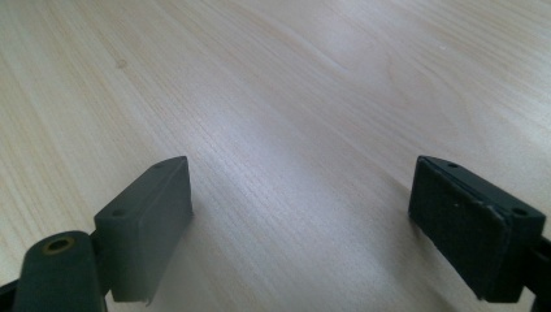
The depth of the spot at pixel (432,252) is 96 mm.
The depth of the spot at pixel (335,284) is 91 mm.
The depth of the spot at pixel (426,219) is 82 mm.
